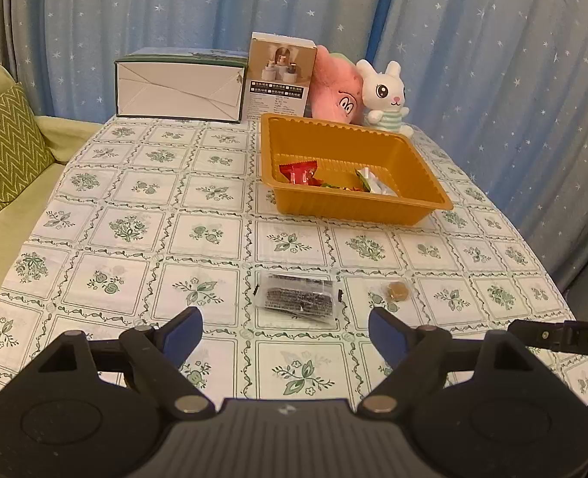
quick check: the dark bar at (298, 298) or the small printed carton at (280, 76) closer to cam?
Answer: the dark bar
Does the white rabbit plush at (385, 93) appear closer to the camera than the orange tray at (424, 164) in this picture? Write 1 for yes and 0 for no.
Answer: 0
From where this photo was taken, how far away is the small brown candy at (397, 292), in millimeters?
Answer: approximately 349 mm
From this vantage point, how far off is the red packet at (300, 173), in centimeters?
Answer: approximately 41.4 cm
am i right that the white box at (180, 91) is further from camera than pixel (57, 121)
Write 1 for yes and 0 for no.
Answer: 0
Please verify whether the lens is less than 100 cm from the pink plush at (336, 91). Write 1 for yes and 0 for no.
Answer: 1
